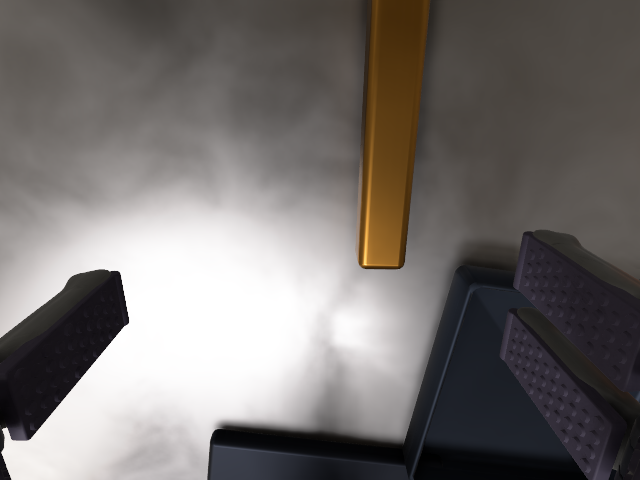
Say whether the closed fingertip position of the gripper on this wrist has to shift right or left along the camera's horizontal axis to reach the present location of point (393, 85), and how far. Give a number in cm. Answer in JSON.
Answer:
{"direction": "right", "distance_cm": 2.9}

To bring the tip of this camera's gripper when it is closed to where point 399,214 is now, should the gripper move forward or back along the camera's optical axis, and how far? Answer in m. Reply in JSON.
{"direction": "forward", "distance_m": 0.049}

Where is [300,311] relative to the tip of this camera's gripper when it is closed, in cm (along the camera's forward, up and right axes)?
(8.9, -2.0, -1.0)

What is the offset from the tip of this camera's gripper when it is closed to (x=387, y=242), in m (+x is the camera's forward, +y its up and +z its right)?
(0.054, 0.017, 0.031)

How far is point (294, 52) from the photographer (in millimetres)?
173

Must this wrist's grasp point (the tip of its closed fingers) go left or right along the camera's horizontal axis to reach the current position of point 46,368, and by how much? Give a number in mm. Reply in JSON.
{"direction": "left", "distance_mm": 61}

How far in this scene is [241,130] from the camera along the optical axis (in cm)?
18.5

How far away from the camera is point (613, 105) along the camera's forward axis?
0.18 m

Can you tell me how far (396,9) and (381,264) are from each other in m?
0.10

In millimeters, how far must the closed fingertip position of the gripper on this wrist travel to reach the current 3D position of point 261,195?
81

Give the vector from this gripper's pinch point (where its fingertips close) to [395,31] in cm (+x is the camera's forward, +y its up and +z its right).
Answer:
(2.3, 9.5, 2.9)

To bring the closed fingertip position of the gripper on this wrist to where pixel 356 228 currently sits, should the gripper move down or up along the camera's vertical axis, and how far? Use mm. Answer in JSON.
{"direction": "up", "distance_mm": 23}

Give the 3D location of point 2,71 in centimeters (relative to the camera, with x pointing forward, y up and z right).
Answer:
(17.5, 7.2, -13.5)

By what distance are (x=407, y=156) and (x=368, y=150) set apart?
0.02 m

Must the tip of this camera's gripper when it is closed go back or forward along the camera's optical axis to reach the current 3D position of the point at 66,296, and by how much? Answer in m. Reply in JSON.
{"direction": "back", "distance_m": 0.021}

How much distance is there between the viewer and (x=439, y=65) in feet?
0.58

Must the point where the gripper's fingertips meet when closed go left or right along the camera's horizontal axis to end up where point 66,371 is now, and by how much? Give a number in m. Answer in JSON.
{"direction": "left", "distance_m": 0.061}

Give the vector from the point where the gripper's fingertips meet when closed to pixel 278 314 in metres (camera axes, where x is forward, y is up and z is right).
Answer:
(0.090, -0.022, -0.022)

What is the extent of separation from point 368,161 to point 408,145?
0.02m

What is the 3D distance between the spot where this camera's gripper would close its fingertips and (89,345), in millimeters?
65
